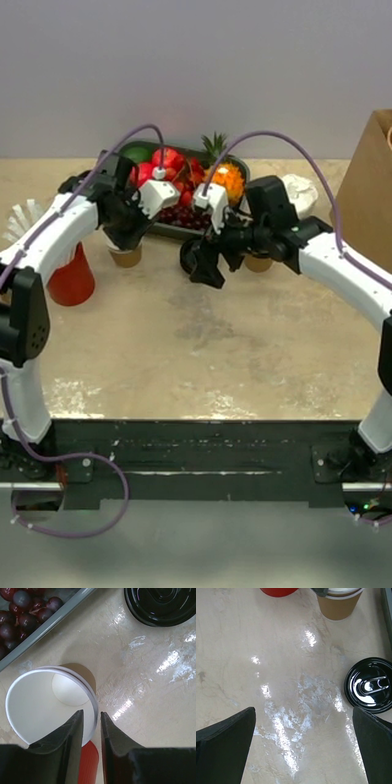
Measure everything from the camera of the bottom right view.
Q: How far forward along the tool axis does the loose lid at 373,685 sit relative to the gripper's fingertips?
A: approx. 102 mm
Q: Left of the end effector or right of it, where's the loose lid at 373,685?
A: right
